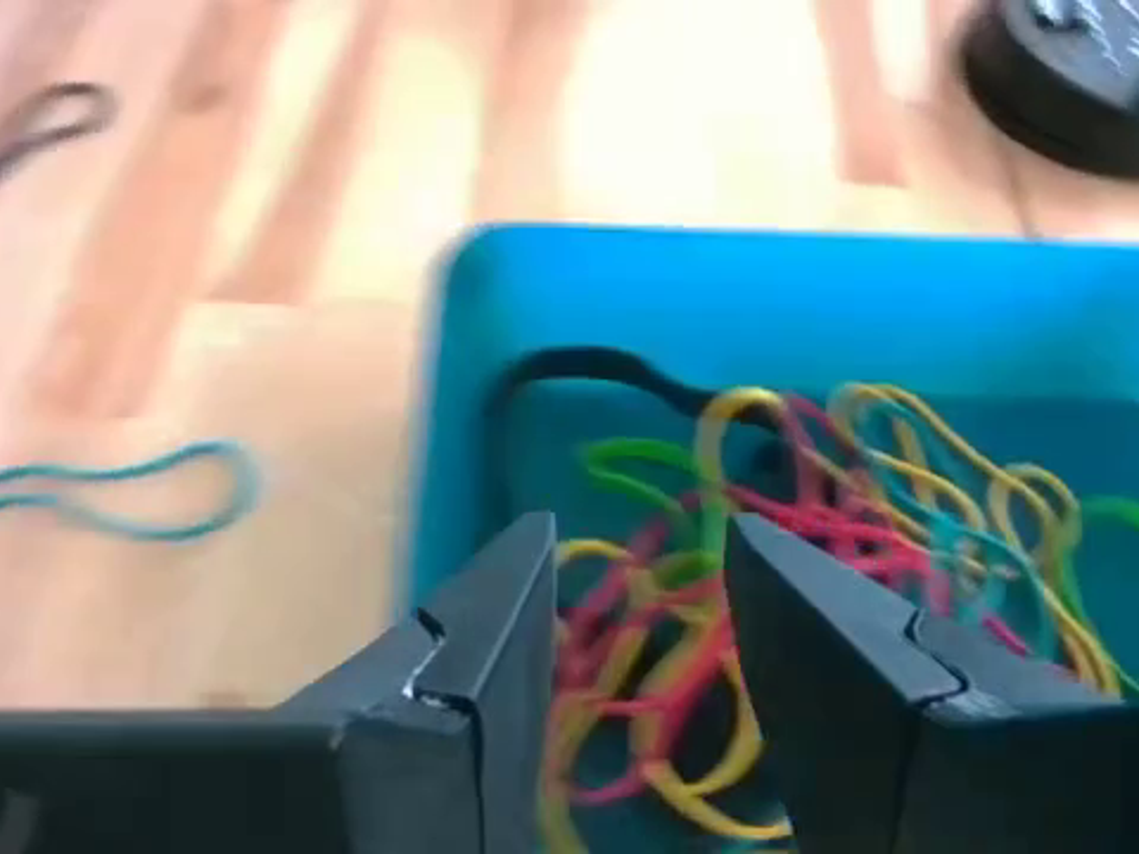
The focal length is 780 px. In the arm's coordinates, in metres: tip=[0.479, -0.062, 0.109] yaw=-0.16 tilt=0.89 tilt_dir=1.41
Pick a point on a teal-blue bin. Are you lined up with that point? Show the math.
Teal-blue bin: pixel (1135, 366)
Where the gripper would land if lowered straight down: (627, 688)
Offset right in the picture ≈ 0.168 m
Offset up in the picture ≈ 0.103 m
Picture right, in the arm's axes = (cos(yaw), sin(yaw)) = (cos(-0.16), sin(-0.16)) = (0.987, -0.159)
Picture up, in the arm's axes = (-sin(yaw), cos(yaw)) = (0.159, 0.987)
Move = offset right × picture right + offset up × picture up = 0.168 × (0.987, -0.159) + 0.103 × (0.159, 0.987) = (0.182, 0.075) m
Goal = tip + move = (0.479, -0.062) + (0.182, 0.075) = (0.661, 0.013) m
Distance to move = √(0.182² + 0.075²) = 0.197 m
Lined up (within 0.02 m)? 0.197 ≥ 0.02, so no
